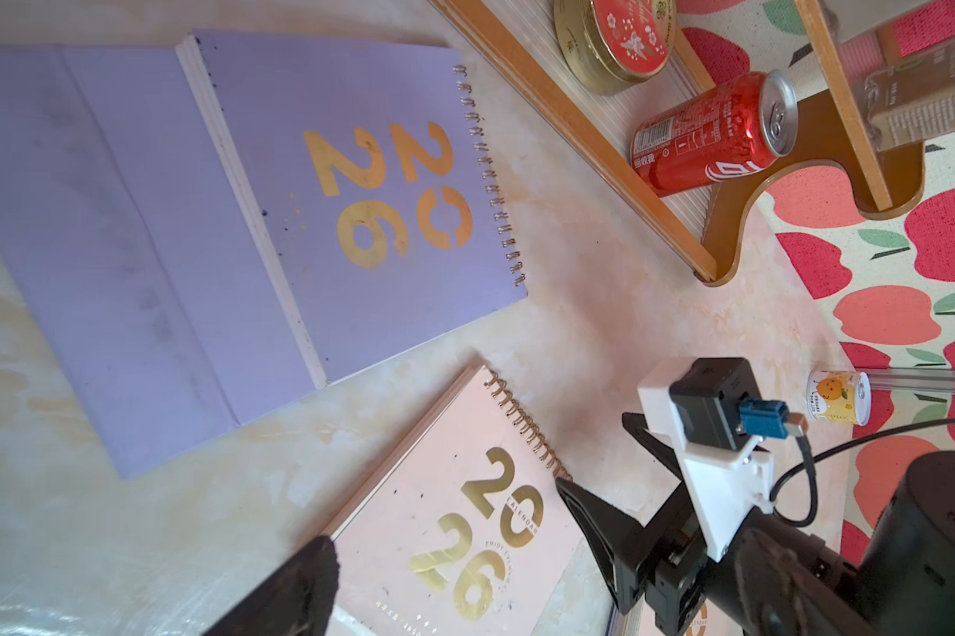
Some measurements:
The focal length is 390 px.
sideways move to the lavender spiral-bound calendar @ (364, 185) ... left by 9 cm
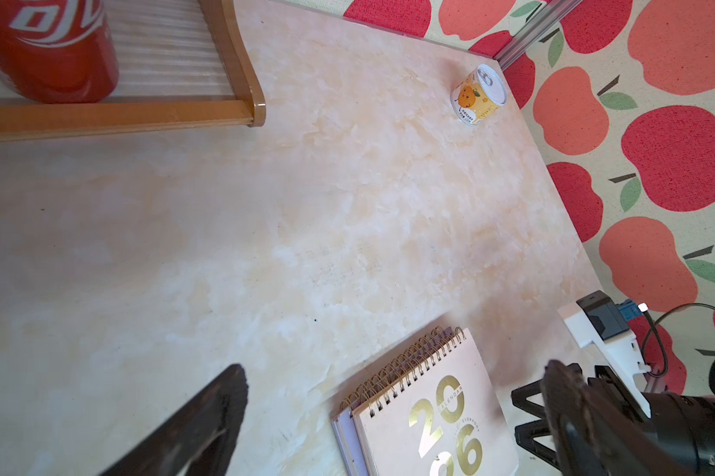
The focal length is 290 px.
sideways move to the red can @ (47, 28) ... left by 18 cm
